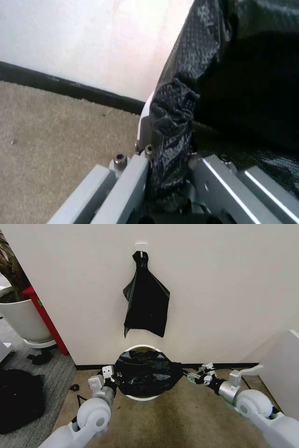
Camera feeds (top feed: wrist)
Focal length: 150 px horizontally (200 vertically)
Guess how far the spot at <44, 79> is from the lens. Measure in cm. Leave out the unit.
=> 46.2
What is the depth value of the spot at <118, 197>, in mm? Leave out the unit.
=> 65
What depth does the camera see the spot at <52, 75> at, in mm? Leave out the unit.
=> 459
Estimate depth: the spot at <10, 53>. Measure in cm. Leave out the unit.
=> 41.6
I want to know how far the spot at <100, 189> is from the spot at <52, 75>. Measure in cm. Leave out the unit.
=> 48.4
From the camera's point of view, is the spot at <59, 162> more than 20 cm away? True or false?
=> true
